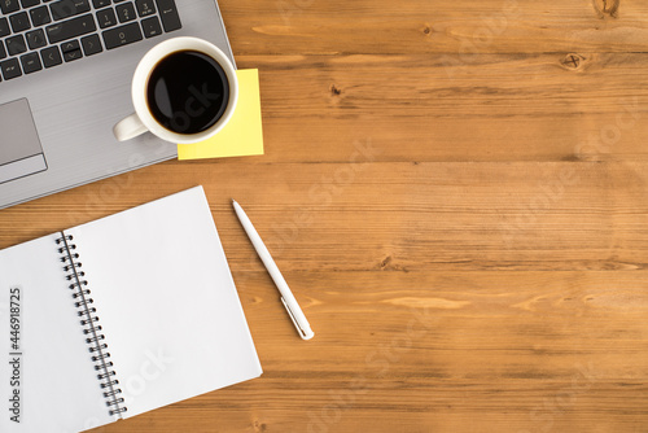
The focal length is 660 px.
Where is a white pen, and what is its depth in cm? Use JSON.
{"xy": [275, 275], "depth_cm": 58.8}
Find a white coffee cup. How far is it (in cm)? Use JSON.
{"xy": [141, 99], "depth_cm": 53.7}
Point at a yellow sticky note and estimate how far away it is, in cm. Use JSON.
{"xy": [236, 127], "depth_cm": 58.2}
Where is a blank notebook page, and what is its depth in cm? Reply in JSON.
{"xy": [166, 301], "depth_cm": 59.0}
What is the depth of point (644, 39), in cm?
59.3
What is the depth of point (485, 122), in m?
0.595
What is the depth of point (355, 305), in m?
0.599
